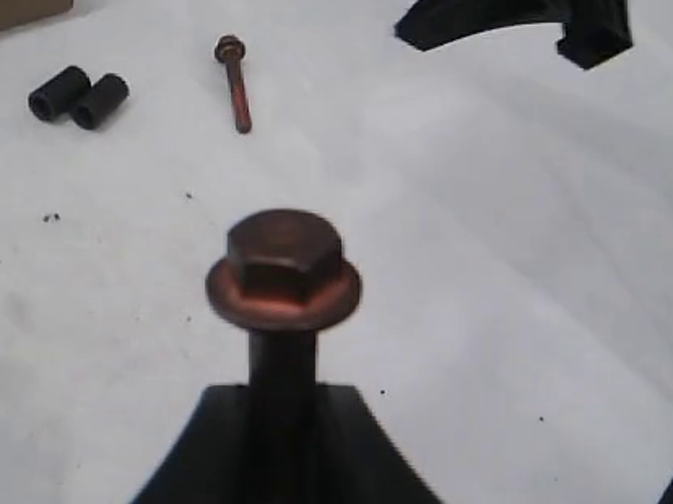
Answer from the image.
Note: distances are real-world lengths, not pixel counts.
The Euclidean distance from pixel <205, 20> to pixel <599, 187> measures 29.0 centimeters.
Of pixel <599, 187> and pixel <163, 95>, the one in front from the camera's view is pixel <163, 95>.
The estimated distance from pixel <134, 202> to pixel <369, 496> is 34.2 centimeters.
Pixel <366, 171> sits 48.9 centimeters from the camera.
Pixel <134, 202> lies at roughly 40.6 centimeters from the camera.
